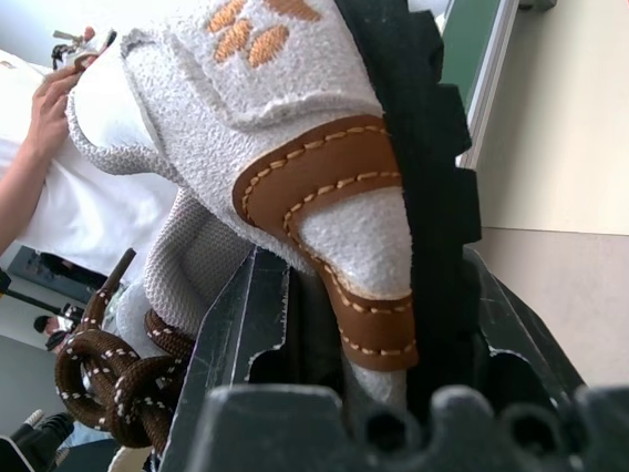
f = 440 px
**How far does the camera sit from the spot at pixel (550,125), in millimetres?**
370 mm

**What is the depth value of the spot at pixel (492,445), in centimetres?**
5.1 cm

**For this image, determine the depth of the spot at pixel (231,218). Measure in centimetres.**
6.6 cm

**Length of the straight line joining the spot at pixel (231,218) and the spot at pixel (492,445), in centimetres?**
4.6 cm

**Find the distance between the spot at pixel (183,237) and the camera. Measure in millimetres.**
87 mm

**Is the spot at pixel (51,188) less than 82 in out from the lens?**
yes

